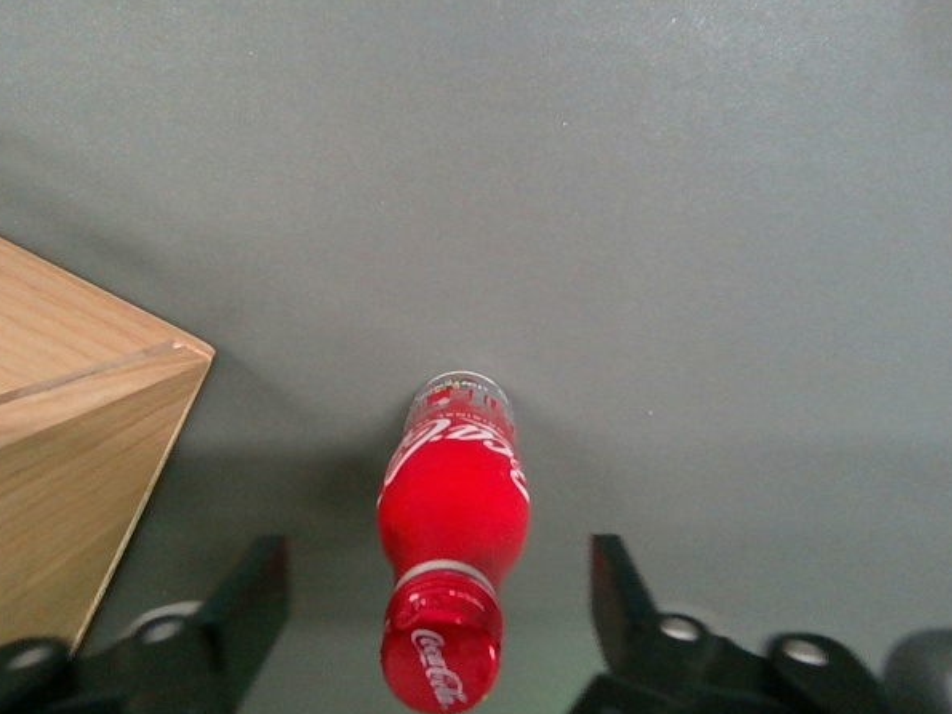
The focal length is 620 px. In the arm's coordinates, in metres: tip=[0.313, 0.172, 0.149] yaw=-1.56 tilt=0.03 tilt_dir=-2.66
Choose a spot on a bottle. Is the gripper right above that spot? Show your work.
Bottle: at (453, 503)
Where the gripper would land: (431, 555)
Error right in the picture ≈ 0.005 m
Error up in the picture ≈ 0.001 m
Picture right, in the arm's axes = (cos(yaw), sin(yaw)) = (cos(-1.56), sin(-1.56)) = (0.011, -1.000)
Picture up, in the arm's axes = (-sin(yaw), cos(yaw)) = (1.000, 0.011)
Move = error right * picture right + error up * picture up = 0.005 * (0.011, -1.000) + 0.001 * (1.000, 0.011) = (0.001, -0.005) m
New position = tip + move = (0.313, 0.172) + (0.001, -0.005) = (0.314, 0.167) m
Distance to move = sqrt(0.001^2 + (-0.005)^2) = 0.005 m
Lined up (within 0.02 m)? 0.005 < 0.02, so yes
